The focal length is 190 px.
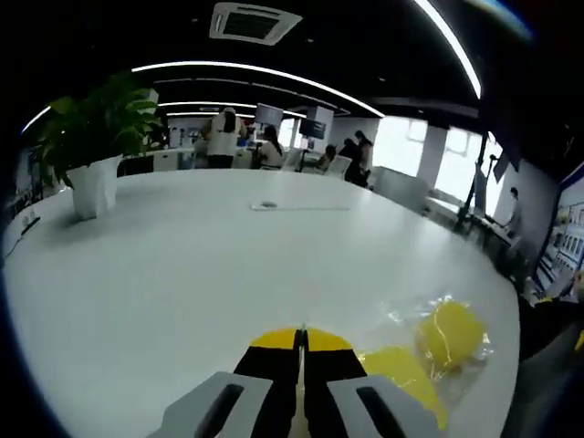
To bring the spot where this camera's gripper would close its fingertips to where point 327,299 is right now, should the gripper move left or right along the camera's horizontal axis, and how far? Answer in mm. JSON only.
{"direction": "right", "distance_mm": 30}

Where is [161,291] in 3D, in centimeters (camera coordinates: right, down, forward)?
(-15.0, 5.5, 15.9)

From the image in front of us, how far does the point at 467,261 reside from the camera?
1.288 feet

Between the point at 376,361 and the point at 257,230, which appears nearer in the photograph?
the point at 376,361

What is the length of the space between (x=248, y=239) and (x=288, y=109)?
23.347ft

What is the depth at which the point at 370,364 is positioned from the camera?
9.6 cm

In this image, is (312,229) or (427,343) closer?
(427,343)

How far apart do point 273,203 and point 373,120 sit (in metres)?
5.853

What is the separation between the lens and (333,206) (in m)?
0.548

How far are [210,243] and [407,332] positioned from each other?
283mm

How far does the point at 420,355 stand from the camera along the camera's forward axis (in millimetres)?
140

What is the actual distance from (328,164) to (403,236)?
2.701 meters

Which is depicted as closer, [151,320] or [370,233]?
[151,320]

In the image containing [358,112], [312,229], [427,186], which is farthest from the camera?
[358,112]

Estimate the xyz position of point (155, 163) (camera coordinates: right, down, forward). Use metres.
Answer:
(-2.125, -1.094, 2.039)

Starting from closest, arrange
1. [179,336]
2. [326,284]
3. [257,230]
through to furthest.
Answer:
1. [179,336]
2. [326,284]
3. [257,230]

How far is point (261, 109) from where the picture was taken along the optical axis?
2.556 meters

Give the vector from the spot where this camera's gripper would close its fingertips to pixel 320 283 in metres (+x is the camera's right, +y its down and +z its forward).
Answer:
(0.025, 0.003, 0.108)

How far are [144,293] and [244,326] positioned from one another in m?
0.117

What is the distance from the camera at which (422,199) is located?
132.1 centimetres

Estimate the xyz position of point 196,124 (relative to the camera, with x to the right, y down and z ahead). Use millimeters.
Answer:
(-3482, -3780, 4837)

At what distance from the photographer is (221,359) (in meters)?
0.120

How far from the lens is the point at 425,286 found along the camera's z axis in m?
0.259

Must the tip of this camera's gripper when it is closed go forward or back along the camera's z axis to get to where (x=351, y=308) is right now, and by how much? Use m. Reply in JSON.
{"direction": "forward", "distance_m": 0.076}

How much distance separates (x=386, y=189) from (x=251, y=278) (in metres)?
1.499

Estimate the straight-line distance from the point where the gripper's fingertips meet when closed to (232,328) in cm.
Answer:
7.0

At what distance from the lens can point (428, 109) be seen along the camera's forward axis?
112.81 inches
